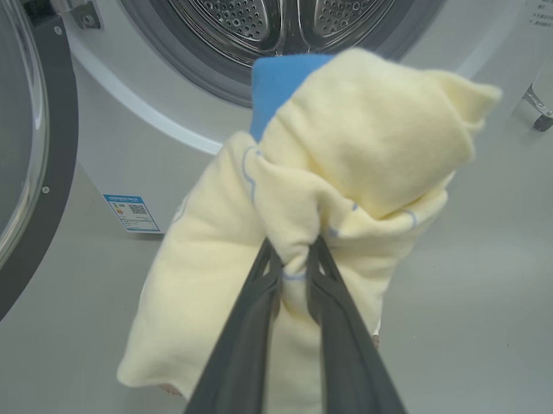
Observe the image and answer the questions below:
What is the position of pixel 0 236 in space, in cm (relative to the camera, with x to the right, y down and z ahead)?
(-16.5, 1.7, 17.3)

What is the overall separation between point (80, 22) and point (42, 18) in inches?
1.82

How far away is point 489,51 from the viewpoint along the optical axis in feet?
0.871

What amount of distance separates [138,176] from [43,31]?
0.732ft

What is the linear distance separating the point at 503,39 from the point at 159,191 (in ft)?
1.563

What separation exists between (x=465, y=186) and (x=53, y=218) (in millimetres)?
807

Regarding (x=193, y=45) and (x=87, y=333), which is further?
(x=87, y=333)

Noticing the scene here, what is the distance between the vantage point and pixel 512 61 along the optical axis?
0.880 ft

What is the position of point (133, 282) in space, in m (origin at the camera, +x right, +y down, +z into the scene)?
(-0.256, 0.135, 0.524)

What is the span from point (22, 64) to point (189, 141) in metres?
0.210

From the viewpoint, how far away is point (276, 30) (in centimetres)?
30.4

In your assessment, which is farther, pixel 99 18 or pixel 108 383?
pixel 108 383

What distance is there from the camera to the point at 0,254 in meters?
0.171

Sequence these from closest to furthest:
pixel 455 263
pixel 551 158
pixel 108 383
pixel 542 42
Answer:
pixel 542 42 < pixel 108 383 < pixel 455 263 < pixel 551 158

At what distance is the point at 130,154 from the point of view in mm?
402

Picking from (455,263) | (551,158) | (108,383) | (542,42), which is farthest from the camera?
(551,158)

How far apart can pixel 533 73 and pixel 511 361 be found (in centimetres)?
44.2

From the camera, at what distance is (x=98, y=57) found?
310 mm

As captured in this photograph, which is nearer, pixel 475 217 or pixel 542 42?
pixel 542 42

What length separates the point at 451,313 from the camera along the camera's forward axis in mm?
487

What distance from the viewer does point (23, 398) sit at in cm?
41.3

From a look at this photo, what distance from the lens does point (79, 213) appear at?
2.056 feet

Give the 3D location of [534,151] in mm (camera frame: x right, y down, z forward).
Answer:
(770, -166, 784)
